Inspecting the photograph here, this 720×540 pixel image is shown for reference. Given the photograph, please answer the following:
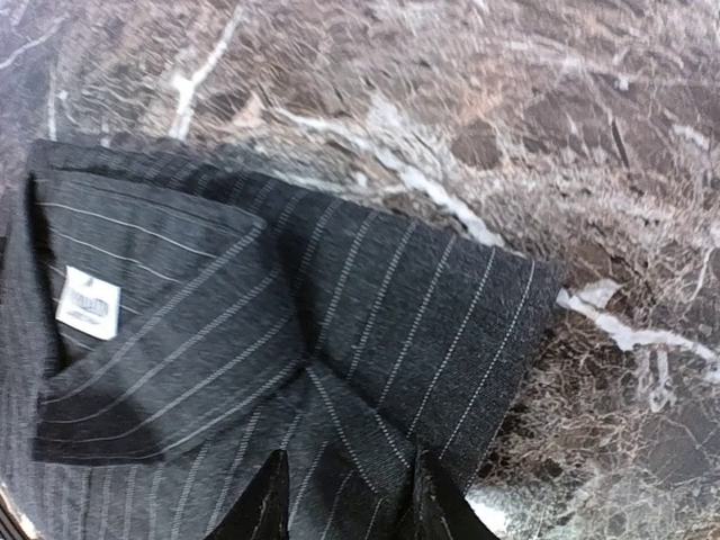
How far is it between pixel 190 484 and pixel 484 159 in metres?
0.144

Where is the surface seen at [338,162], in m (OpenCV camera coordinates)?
(-0.004, -0.036, 0.126)

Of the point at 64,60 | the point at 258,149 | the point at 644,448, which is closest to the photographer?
the point at 644,448

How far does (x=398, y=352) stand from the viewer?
0.107m

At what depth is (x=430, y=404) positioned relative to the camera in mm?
104

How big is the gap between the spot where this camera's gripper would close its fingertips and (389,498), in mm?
18

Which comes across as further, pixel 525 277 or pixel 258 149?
pixel 258 149

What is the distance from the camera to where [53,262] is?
132 millimetres

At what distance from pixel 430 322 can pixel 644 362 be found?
72mm

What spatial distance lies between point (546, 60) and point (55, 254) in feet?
0.670

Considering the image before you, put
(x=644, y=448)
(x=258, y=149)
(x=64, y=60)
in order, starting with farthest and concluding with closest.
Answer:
(x=64, y=60) → (x=258, y=149) → (x=644, y=448)

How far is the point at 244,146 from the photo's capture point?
5.39 inches

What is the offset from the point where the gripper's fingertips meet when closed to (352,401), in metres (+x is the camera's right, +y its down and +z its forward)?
(0.000, -0.014, 0.013)

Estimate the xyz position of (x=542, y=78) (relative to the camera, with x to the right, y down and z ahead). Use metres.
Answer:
(0.064, -0.064, 0.107)

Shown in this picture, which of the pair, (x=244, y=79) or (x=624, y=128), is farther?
(x=244, y=79)

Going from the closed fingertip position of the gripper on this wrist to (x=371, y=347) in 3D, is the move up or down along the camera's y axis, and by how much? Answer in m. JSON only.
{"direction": "up", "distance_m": 0.030}

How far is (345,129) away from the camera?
0.412 ft

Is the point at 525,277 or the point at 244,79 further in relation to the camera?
the point at 244,79

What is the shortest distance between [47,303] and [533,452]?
0.643 ft

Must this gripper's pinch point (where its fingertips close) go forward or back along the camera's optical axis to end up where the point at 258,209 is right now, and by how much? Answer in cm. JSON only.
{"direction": "forward", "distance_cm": 2.5}

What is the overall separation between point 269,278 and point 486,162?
74mm

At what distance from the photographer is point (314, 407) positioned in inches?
4.26

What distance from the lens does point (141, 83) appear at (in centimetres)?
15.8

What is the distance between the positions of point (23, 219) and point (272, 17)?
0.149m

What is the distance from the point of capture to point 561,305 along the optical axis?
0.104 m

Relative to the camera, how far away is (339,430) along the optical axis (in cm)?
10.5

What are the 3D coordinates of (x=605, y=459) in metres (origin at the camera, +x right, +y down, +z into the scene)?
(0.083, 0.061, 0.096)
